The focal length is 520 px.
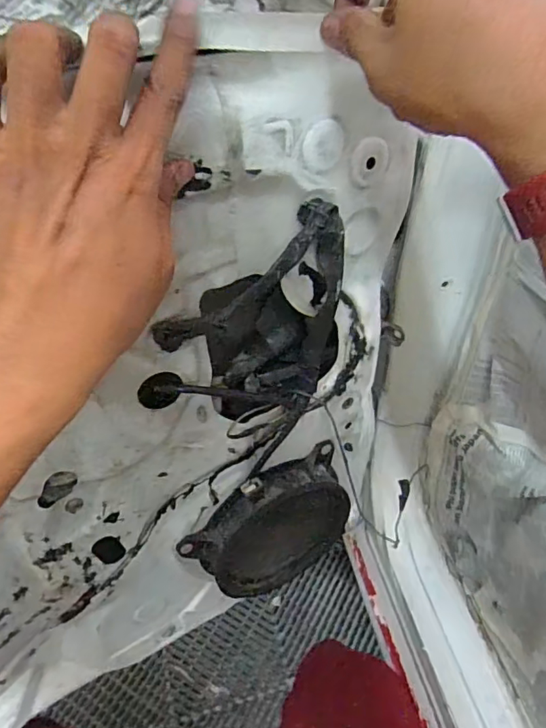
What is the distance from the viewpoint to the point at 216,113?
29.3 cm

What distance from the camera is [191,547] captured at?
50.2 cm

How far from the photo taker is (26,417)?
20.7 cm

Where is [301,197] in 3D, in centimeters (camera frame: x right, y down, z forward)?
(2.0, -11.5, 36.0)

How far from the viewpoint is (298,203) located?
14.20 inches

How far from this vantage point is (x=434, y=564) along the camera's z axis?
68.2 cm

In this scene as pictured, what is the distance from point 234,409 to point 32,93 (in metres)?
0.290

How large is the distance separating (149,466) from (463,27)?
1.216 ft

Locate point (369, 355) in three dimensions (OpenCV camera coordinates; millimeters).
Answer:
(87, -8, 473)

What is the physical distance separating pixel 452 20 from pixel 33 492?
0.384 m

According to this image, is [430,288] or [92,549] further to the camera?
[430,288]

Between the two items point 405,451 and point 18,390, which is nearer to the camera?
point 18,390

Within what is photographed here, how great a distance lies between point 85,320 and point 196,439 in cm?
23.6

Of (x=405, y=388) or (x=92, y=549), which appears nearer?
(x=92, y=549)

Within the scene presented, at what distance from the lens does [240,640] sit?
0.920 m

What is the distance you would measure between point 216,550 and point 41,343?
35.3cm

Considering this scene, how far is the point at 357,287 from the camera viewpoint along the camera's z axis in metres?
0.436

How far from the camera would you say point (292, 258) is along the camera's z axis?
0.364 m

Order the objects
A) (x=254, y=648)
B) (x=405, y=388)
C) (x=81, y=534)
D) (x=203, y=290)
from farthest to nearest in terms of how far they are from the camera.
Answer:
(x=254, y=648) > (x=405, y=388) > (x=81, y=534) > (x=203, y=290)

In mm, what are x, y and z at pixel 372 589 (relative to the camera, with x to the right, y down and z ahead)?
(139, 315, 725)

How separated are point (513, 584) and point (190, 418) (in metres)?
0.461

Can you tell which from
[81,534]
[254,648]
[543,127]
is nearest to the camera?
[543,127]

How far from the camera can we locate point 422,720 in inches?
23.49
